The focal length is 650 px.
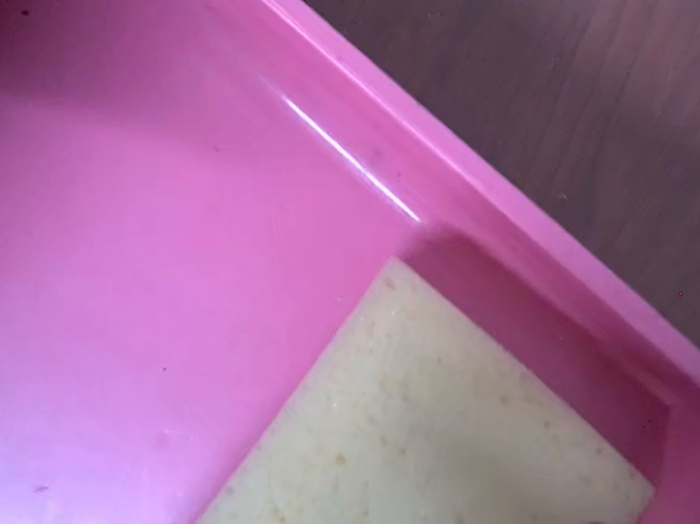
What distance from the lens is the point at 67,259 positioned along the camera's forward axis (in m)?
0.181

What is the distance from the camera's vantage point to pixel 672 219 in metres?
0.182

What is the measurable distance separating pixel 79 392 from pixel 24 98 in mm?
71

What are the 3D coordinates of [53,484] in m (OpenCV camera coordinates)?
(-0.071, 0.050, 0.178)

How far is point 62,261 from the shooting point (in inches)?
7.12

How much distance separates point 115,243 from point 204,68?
0.049 metres

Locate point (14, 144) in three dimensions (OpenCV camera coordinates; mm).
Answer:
(-84, -29, 177)

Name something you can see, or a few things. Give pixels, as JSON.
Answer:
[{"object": "sponge", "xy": [403, 434]}]

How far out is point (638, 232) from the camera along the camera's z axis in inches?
7.25

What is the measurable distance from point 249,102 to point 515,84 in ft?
0.284

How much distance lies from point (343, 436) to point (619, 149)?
0.375 ft

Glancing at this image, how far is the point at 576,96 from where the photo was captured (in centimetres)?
19.7

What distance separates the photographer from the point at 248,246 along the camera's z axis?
0.181 metres

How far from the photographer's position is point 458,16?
0.214 meters

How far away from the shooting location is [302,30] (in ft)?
0.433
